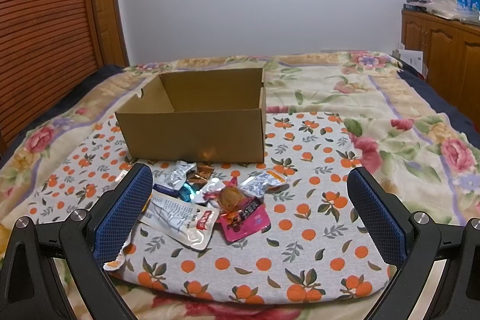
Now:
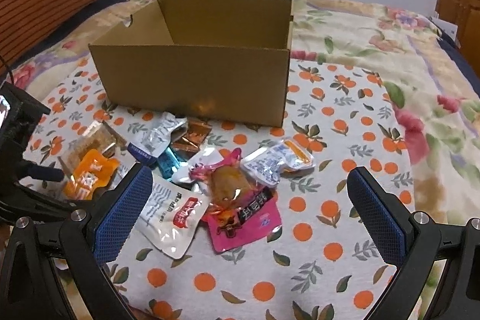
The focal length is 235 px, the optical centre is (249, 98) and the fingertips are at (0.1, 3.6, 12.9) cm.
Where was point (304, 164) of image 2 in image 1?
[281, 182]
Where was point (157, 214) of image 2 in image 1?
[184, 224]
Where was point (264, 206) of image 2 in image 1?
[256, 210]
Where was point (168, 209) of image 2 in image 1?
[192, 220]
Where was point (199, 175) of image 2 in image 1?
[210, 195]
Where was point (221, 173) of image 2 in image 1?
[225, 190]
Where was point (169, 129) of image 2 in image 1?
[184, 171]
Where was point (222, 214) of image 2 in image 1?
[229, 215]
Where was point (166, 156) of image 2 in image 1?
[185, 188]
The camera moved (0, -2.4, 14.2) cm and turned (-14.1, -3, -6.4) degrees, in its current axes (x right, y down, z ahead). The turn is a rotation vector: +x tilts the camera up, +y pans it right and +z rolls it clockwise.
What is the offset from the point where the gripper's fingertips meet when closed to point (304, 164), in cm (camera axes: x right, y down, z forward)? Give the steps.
Match in image 1: (281, 182)
Lens distortion: too large to triangulate
Estimated depth ≈ 27.1 cm
Right of the camera ≈ 6.6 cm
Down from the camera ≈ 7.9 cm
From the fingertips = (right, down, depth) - fingertips = (6.6, 7.9, 27.1) - (0.1, 3.6, 12.9) = (6.5, 4.3, 14.2) cm
Between the fingers? no
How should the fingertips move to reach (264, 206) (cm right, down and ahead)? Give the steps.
Match in image 1: (256, 210)
Lens distortion: too large to triangulate
Estimated depth ≈ 22.9 cm
Right of the camera ≈ 1.5 cm
Down from the camera ≈ 11.4 cm
From the fingertips = (right, down, depth) - fingertips = (1.5, 11.4, 22.9) - (0.1, 3.6, 12.9) = (1.4, 7.8, 10.0) cm
Between the fingers? no
